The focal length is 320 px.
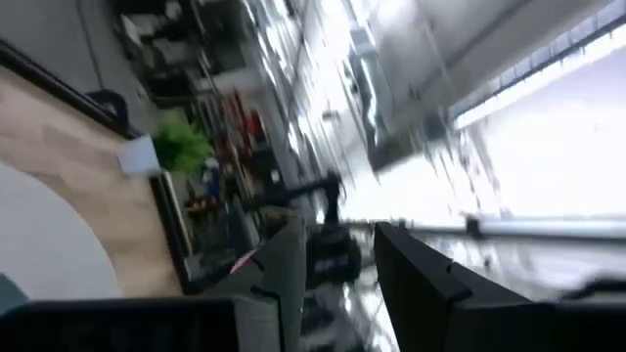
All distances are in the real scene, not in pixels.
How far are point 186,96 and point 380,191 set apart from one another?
2378 millimetres

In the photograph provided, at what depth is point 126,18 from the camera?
3439 mm

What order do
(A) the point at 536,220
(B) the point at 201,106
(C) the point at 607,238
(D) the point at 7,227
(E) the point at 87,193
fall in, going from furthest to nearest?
1. (B) the point at 201,106
2. (A) the point at 536,220
3. (C) the point at 607,238
4. (E) the point at 87,193
5. (D) the point at 7,227

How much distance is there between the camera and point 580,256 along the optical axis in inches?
75.34

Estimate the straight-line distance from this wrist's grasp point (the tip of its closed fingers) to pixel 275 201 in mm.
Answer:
1093

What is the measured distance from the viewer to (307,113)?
3.640 metres

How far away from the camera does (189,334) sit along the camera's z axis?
0.035 meters

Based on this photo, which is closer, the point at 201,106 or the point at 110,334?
the point at 110,334

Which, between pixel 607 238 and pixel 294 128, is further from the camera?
pixel 294 128

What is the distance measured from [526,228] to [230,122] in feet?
9.431

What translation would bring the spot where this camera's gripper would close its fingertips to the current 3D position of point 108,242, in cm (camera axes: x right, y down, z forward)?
(-27.8, 6.3, 29.6)

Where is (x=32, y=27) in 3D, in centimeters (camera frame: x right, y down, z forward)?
(-159.6, -85.1, 177.3)

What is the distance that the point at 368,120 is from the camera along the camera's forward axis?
11.050 ft

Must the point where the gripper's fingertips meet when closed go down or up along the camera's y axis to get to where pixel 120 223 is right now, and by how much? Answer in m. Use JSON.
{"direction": "down", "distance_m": 0.046}

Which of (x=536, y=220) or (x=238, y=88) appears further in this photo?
(x=238, y=88)

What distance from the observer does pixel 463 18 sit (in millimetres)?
2311

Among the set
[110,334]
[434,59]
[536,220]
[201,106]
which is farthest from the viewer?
[201,106]

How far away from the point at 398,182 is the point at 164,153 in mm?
2848

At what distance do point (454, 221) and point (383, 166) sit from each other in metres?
0.915

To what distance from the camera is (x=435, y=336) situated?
6.4 cm

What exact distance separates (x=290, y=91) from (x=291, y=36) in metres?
0.615

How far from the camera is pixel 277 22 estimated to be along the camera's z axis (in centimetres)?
363.2

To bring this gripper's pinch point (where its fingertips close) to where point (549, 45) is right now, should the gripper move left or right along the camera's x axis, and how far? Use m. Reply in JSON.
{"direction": "right", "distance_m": 1.372}

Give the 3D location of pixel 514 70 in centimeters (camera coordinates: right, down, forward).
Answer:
(129.9, -70.6, 205.4)

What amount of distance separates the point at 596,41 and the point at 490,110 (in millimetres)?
700

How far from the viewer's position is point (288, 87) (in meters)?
3.673

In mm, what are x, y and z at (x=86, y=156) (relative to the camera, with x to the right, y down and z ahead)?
(-315, -30, 431)
